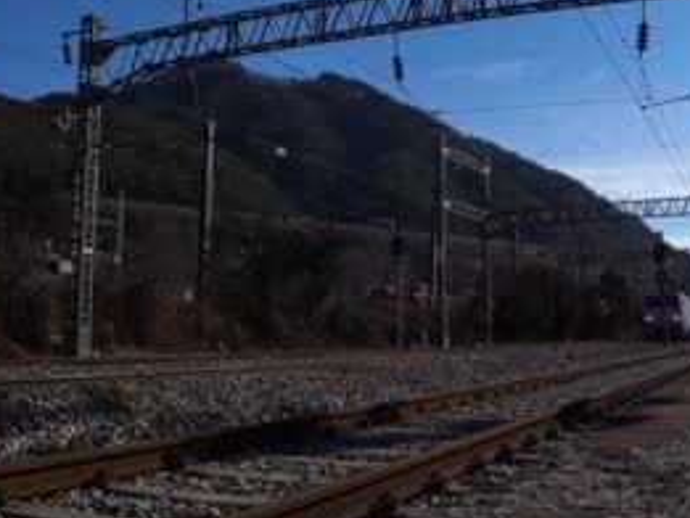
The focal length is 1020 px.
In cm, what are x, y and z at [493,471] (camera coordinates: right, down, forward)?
(124, 177, 857)

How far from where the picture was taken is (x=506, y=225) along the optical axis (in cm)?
6591

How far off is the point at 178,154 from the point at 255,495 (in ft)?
163

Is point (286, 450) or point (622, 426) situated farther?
point (622, 426)

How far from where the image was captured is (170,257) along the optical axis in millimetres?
40999

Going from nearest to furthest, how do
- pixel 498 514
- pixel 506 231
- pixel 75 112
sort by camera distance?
pixel 498 514, pixel 75 112, pixel 506 231

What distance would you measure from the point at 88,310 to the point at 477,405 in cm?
1505

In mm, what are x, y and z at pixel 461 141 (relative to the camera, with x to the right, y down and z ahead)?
(8382, -8473, 72705)

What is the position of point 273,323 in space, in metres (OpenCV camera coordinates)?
(-2.96, 2.68, 42.97)

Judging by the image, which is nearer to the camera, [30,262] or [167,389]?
[167,389]

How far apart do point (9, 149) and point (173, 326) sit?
54.3 feet

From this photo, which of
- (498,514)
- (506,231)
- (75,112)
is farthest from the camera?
(506,231)

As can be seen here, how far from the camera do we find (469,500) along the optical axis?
284 inches

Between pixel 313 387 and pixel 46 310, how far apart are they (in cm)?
1545

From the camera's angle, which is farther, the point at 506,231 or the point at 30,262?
the point at 506,231

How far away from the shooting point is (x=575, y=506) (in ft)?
23.1

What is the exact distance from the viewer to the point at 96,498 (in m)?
6.99

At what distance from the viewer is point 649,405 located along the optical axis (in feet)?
50.8

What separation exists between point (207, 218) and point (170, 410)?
25.9 m

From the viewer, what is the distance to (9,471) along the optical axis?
6836 mm

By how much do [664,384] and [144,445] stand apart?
14280 mm

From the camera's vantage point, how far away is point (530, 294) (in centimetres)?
7241

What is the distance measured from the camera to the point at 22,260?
29888mm
